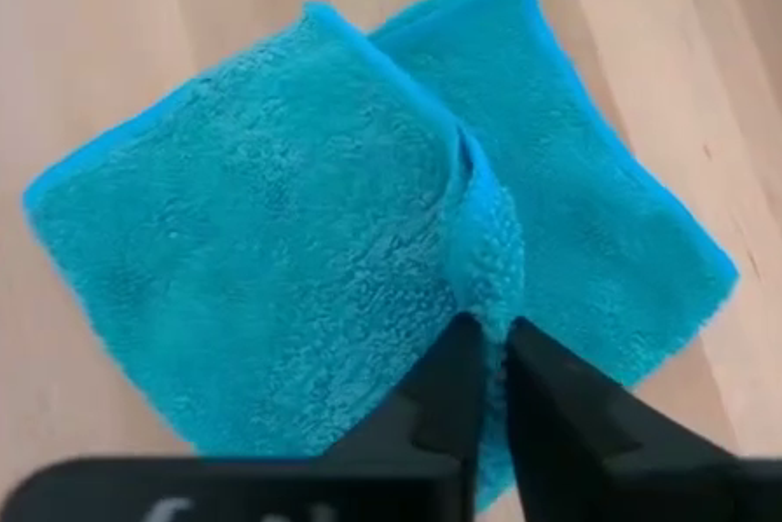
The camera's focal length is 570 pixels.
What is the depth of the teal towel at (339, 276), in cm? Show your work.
Real size ≈ 15.4 cm
Edge pixels: (149, 397), (597, 114)
Size in pixels = √((597 − 149)² + (397 − 114)²) = 530 px
Depth = focal length × real size / size in pixels = 570 × 15.4 / 530 = 16.6 cm
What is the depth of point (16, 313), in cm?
16.6
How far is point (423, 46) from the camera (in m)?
0.176
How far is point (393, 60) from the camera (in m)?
0.174
